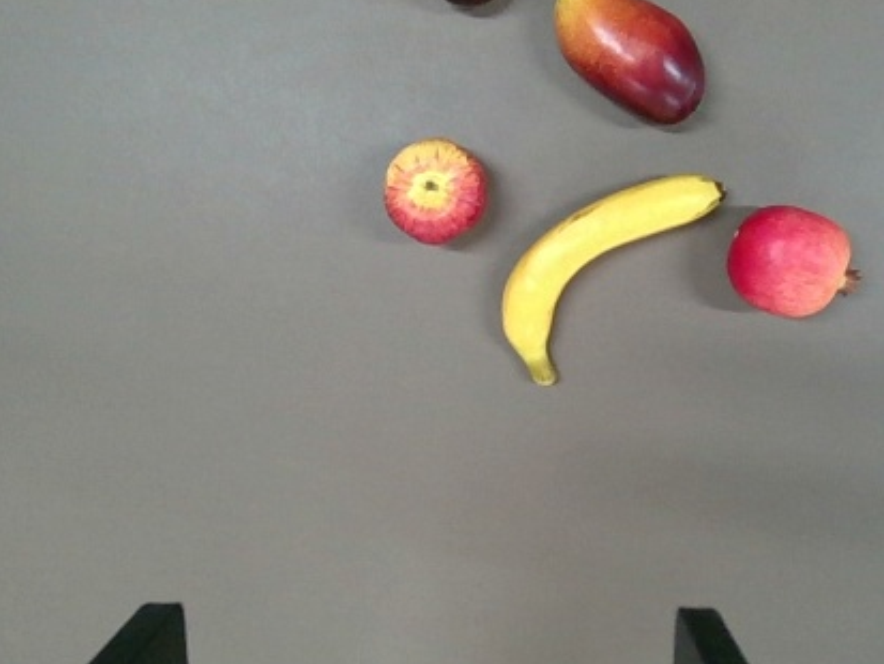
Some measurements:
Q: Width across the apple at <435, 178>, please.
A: 0.070 metres
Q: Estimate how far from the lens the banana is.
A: 0.570 metres
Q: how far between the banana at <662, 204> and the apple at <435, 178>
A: 0.156 metres
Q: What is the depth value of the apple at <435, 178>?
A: 0.554 metres
